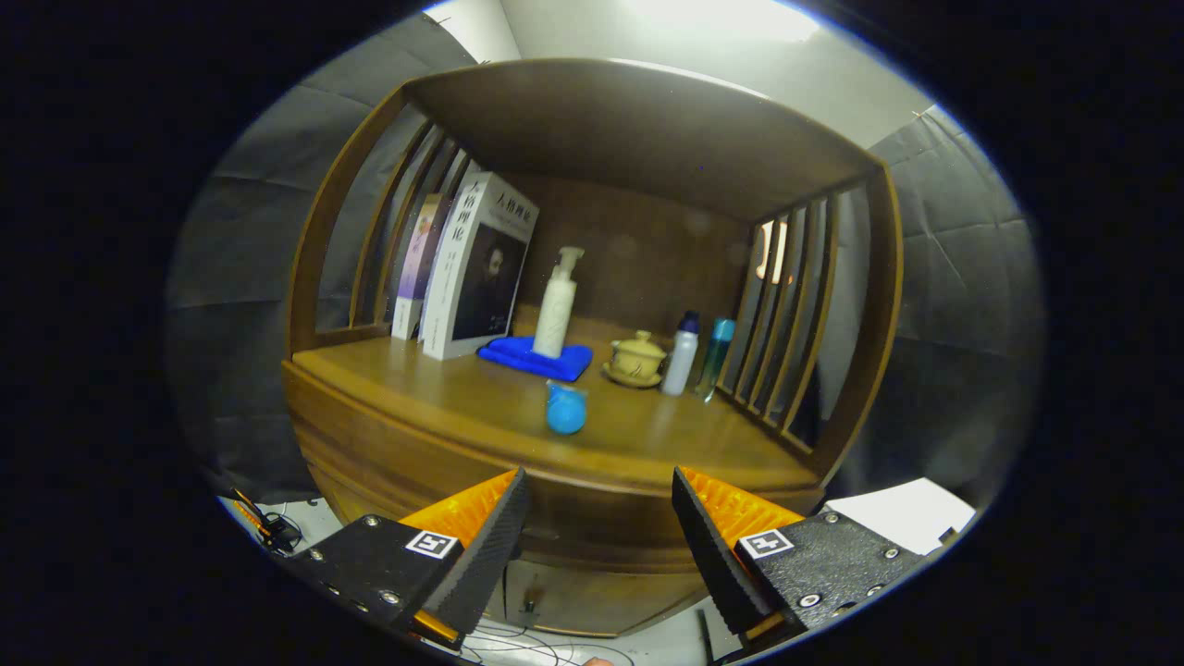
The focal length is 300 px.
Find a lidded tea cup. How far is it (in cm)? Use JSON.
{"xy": [635, 360], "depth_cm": 40.5}
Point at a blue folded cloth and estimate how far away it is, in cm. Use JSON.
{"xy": [536, 357], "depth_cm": 38.4}
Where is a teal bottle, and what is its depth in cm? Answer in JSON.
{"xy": [716, 355], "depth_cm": 43.4}
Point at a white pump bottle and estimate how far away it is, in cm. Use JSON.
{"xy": [555, 305], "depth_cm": 41.5}
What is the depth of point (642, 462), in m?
0.207
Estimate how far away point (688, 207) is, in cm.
48.9
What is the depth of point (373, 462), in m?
0.178
